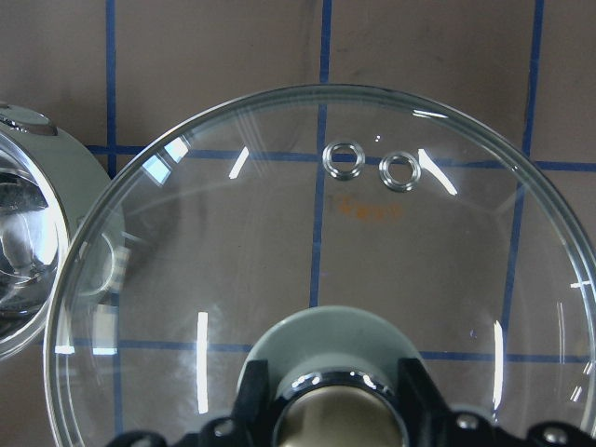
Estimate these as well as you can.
I'd like to know the distance between the point at (317, 333) and the point at (121, 178). Use centimetres. Tell me briefly. -> About 10.5 centimetres apart.
For this image, determine the depth of the point at (514, 59). Use centimetres. Tell me briefly. -> Roughly 48.4 centimetres from the viewpoint.
Estimate the real-world distance between the point at (578, 191) and the point at (154, 412). Use centimetres. Tell me briefly. -> I'd say 50.9 centimetres.
Estimate the camera's range to the point at (317, 333). Use centimetres. Tell me briefly. -> That's 14.6 centimetres.
How much farther off is the point at (578, 191) than the point at (154, 412) (centimetres)? Tell me briefly. -> About 28.5 centimetres.
Which is farther out, the point at (429, 54) or the point at (121, 178)? Tell me briefly. -> The point at (429, 54) is the more distant one.
